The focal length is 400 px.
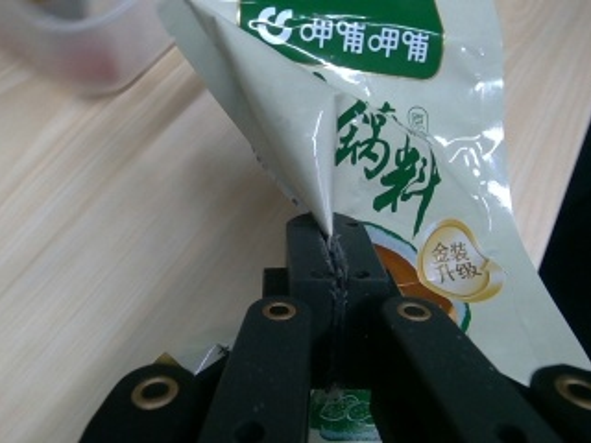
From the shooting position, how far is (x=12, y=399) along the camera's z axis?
0.463ft

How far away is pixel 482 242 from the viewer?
0.122m

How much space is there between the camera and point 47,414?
0.141 meters

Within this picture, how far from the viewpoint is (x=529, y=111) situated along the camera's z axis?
24.0 cm

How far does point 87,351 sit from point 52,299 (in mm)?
26

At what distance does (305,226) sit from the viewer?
103mm

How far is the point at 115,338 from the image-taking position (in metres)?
0.154

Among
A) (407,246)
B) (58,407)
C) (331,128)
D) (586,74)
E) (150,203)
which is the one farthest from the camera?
(586,74)

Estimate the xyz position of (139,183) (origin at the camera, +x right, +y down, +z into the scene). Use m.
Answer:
(-0.071, -0.017, 0.180)

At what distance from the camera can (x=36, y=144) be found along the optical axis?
0.178m

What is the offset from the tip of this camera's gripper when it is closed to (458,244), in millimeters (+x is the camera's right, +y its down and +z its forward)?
(41, 0, 8)

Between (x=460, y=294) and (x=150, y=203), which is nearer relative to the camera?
(x=460, y=294)

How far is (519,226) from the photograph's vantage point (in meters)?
0.208

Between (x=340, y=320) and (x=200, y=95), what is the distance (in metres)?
0.160

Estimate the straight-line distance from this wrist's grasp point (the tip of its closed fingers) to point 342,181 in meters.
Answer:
0.019

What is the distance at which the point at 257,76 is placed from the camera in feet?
0.311

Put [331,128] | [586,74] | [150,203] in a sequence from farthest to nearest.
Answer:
[586,74] > [150,203] > [331,128]

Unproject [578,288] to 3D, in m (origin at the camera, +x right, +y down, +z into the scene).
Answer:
(0.182, 0.043, 0.260)

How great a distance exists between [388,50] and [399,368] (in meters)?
0.093

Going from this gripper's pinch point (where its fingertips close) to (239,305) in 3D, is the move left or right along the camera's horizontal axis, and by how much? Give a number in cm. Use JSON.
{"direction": "left", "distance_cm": 3.1}

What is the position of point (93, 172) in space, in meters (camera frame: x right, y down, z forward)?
(-0.092, -0.022, 0.178)

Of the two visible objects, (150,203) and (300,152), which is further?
(150,203)

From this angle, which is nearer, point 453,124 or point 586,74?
point 453,124

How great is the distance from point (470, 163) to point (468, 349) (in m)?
0.082

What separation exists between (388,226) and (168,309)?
97 mm

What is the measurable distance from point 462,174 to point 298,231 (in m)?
0.061

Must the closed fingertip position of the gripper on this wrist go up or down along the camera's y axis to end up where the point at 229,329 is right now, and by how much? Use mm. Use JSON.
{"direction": "down", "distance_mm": 38}
